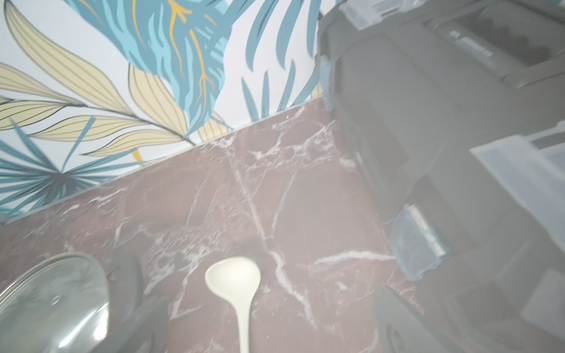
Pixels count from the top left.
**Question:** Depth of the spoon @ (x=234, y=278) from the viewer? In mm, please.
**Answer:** 303 mm

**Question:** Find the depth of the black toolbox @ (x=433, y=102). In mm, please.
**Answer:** 185 mm

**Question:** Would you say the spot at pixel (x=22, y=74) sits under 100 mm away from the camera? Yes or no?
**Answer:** no

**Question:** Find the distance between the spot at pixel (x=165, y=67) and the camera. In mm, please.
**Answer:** 412 mm

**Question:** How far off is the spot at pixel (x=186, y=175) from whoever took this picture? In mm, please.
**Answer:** 481 mm

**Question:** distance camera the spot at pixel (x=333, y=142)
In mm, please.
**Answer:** 422 mm

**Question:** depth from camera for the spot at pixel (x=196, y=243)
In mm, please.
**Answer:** 383 mm

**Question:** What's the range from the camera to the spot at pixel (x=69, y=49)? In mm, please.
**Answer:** 354 mm

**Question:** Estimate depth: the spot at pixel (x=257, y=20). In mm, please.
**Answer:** 390 mm

